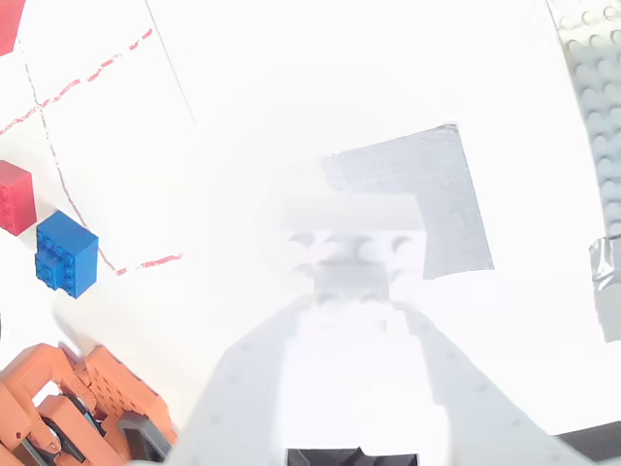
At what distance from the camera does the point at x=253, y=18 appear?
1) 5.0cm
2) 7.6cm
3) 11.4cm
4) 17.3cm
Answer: 4
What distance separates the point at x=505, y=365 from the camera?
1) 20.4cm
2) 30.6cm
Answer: 1
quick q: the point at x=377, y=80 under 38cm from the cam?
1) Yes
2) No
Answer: 1
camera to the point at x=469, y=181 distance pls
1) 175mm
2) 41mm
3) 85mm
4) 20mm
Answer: 1
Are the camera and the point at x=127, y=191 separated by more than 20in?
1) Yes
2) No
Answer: 2
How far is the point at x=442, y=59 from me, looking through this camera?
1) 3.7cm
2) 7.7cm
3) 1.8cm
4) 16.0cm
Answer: 4
